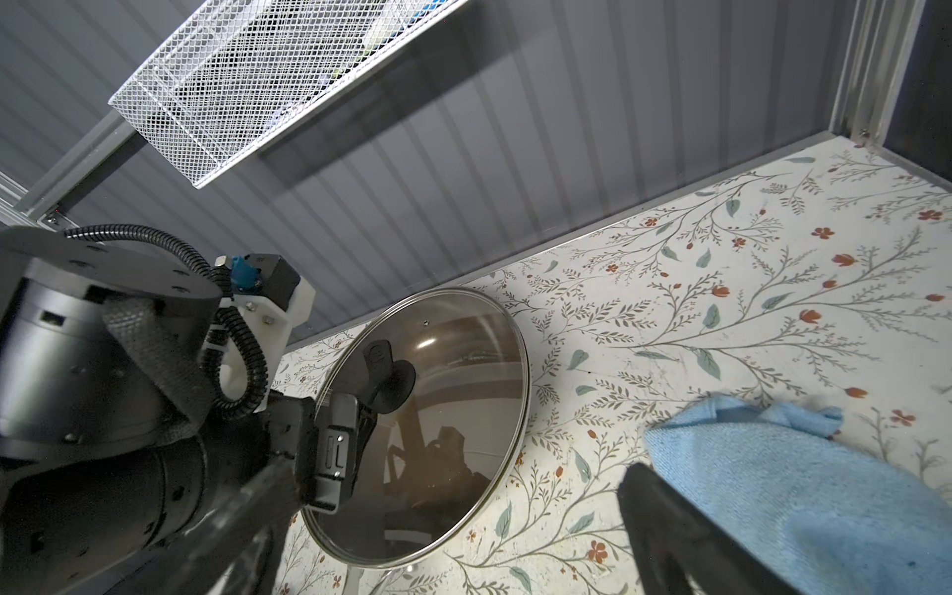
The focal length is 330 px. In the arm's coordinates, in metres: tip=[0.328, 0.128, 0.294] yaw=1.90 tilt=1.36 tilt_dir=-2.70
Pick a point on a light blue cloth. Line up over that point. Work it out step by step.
Light blue cloth: at (838, 519)
Going straight down, the gripper lands: below the image
Offset right in the image ≈ 0.139 m
Offset up in the image ≈ 0.033 m
Image right, in the arm's axes = (cos(yaw), sin(yaw)) = (cos(1.90), sin(1.90)) = (-0.323, 0.946)
Image up, in the arm's axes = (-sin(yaw), cos(yaw)) = (-0.946, -0.323)
Move = offset right × image right + offset up × image up = 0.139 × (-0.323, 0.946) + 0.033 × (-0.946, -0.323) = (-0.076, 0.121) m
New position = tip + move = (0.328, 0.128) + (-0.076, 0.121) = (0.252, 0.249) m
Length of the move = √((-0.076)² + 0.121²) = 0.143 m
Lined up to begin with (within 0.02 m)? 0.143 ≥ 0.02, so no
